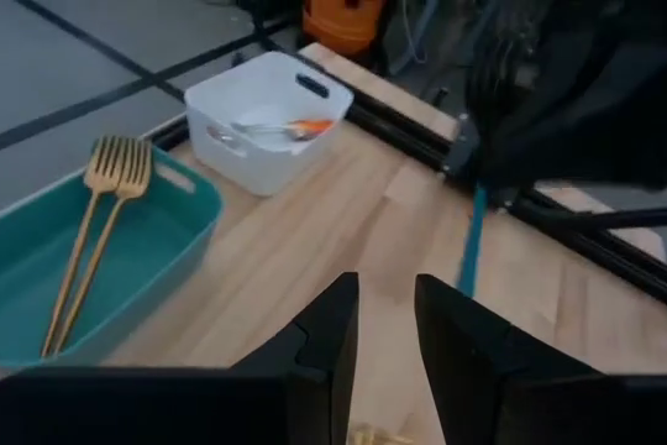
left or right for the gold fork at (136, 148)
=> Left
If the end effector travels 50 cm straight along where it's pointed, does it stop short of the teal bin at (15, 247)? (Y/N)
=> N
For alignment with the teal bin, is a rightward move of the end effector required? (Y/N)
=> N
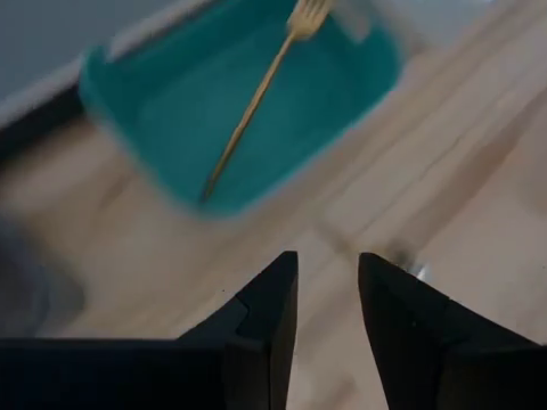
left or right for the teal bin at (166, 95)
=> Left
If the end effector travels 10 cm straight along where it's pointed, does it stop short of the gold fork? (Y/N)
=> Y
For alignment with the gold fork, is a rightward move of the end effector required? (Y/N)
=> N
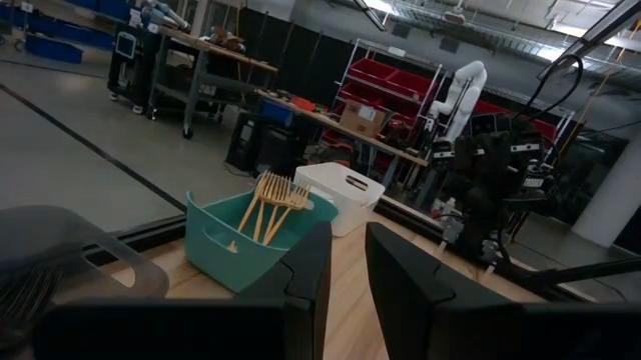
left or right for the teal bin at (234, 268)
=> Left
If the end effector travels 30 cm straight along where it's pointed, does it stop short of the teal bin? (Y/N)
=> N
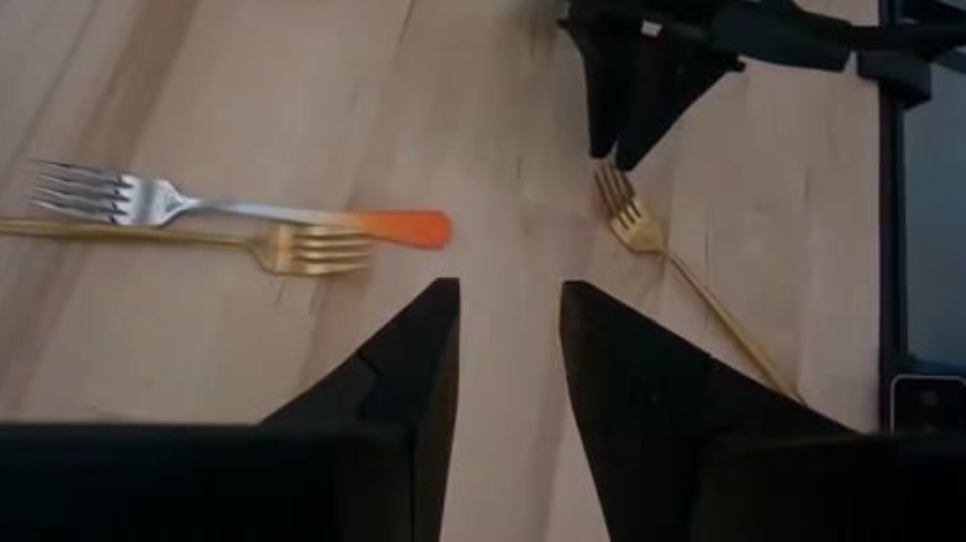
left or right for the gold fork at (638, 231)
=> Right
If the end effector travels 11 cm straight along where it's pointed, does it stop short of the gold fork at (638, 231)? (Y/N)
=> Y
